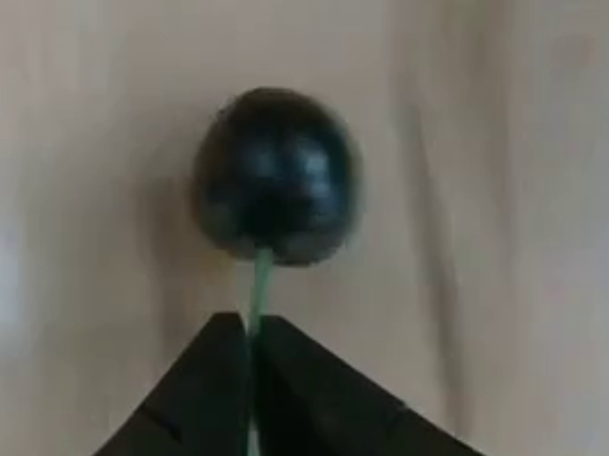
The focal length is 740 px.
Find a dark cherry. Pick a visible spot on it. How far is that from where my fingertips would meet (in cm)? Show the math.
Where the fingertips would meet: pixel (268, 344), depth ≈ 10.9 cm
Dark cherry: pixel (278, 169), depth ≈ 10.4 cm
Ahead = object depth - fingertip depth = 10.4 - 10.9 = -0.5 cm
Right of the fingertips ≈ 0.1 cm
Down from the fingertips ≈ -2.6 cm
Straight-line distance = √(ahead² + right² + down²) = √((-0.5)² + 0.1² + (-2.6)²) = 2.6 cm
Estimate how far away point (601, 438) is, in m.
0.12
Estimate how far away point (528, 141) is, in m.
0.12
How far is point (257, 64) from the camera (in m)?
0.12
